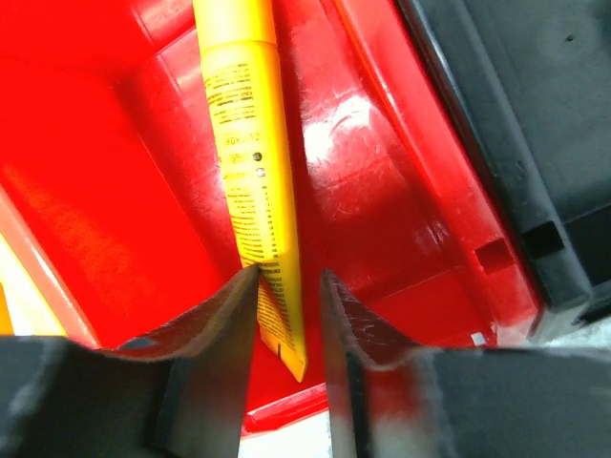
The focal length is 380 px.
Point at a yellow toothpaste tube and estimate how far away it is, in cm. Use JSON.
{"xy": [236, 32], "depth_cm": 11.9}
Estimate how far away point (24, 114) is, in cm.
11.6
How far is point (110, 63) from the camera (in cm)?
14.6
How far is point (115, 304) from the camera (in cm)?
11.6
